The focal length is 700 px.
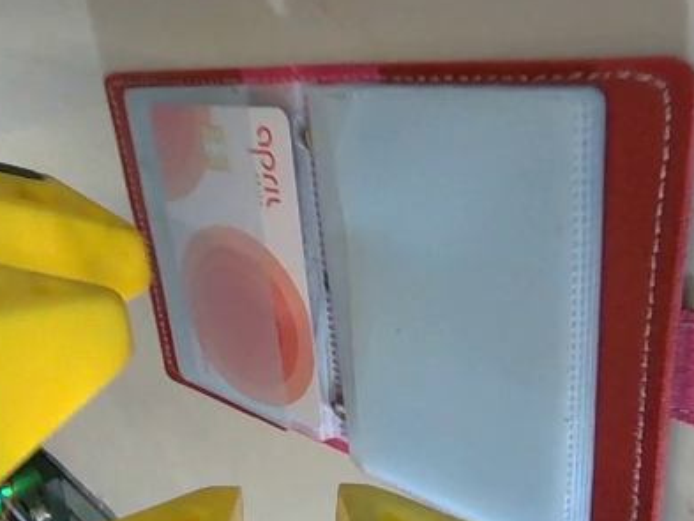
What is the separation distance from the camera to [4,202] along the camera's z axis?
14.7cm

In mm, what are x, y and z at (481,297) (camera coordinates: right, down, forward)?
(25, 7, 133)

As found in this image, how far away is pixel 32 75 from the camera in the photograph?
0.799 feet

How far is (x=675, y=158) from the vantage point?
107 millimetres

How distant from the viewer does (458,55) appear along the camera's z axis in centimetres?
13.2

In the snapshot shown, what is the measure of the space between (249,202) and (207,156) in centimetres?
1.8

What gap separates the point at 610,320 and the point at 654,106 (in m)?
0.036

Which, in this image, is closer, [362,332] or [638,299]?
[638,299]

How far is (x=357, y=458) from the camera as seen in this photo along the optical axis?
0.569 ft

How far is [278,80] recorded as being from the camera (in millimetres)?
160

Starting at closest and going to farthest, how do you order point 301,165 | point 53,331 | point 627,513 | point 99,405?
point 53,331 → point 627,513 → point 301,165 → point 99,405

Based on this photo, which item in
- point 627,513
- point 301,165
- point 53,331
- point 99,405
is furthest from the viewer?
point 99,405

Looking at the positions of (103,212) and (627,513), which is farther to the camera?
(103,212)

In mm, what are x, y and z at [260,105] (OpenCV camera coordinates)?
(-20, -36, 162)

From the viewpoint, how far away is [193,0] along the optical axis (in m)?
0.174

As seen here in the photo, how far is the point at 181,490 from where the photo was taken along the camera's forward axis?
0.908 feet

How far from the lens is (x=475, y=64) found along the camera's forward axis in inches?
5.08

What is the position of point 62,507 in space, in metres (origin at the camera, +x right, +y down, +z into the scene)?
(-0.171, 0.149, 0.399)

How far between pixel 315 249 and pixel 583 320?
0.210 feet

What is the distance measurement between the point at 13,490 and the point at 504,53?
41.7 cm

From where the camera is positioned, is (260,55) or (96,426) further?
(96,426)

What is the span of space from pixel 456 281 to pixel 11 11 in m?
0.198

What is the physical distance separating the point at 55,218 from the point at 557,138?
0.342 ft
